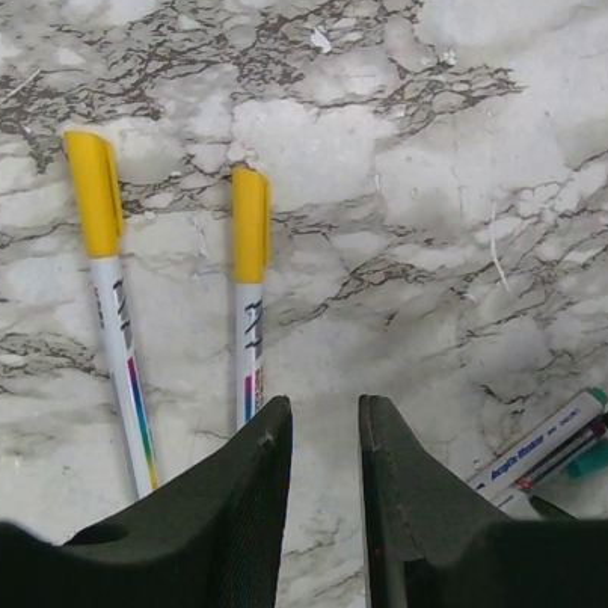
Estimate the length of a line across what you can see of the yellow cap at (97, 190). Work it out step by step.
True span ≈ 4.1 cm
Endpoints: (86, 132), (110, 255)
Apparent span = √((110 - 86)² + (255 - 132)²) = 125 px
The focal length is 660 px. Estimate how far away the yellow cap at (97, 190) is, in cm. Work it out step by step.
Depth = focal length × true span / apparent span = 660 × 4.1 / 125 = 21.6 cm
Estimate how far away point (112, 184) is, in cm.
22.3
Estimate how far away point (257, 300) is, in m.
0.25
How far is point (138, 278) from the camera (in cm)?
23.8
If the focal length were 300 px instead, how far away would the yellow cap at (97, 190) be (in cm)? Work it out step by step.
Depth = focal length × true span / apparent span = 300 × 4.1 / 125 = 9.8 cm
